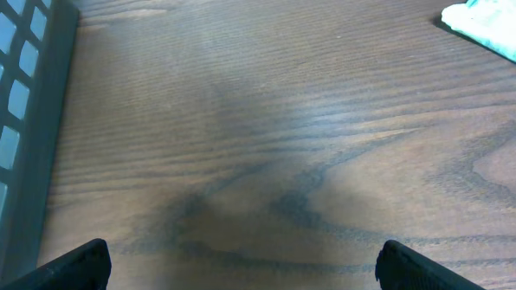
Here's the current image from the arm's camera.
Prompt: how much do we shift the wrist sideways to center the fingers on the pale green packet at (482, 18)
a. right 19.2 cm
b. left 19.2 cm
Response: a.

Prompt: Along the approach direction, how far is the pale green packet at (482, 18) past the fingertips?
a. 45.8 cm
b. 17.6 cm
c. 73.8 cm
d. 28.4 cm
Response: b.

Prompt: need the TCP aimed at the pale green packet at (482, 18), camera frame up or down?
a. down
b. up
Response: b.

